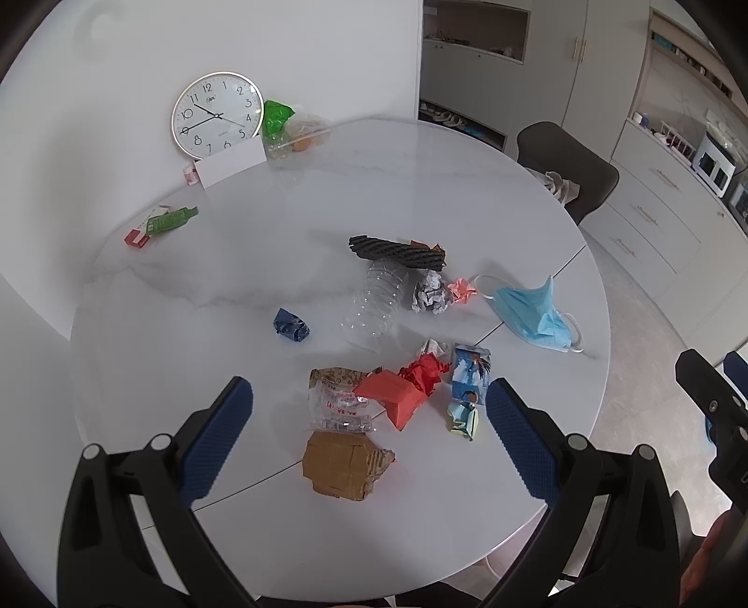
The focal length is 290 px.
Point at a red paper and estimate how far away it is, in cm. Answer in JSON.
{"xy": [424, 372], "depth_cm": 31.9}
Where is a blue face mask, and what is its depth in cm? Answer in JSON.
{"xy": [528, 313], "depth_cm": 36.0}
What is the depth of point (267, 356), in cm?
37.9
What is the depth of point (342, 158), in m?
0.667
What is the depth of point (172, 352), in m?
0.379
